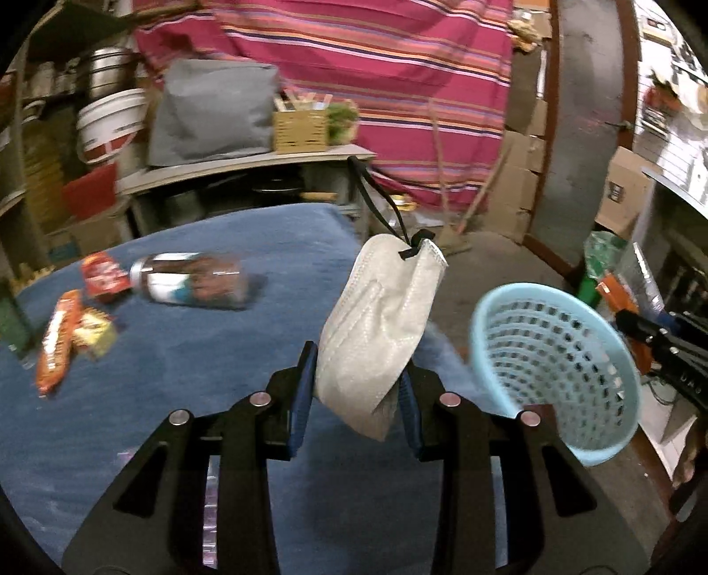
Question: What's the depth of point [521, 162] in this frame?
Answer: 1340 mm.

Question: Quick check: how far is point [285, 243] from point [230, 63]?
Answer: 699 mm.

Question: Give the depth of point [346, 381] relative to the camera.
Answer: 94 mm.

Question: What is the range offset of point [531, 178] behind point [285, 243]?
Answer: 946 mm.

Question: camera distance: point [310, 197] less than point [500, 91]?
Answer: Yes.

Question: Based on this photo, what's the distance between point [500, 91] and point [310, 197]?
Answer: 1305 mm.

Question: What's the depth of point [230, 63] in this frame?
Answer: 565 mm.

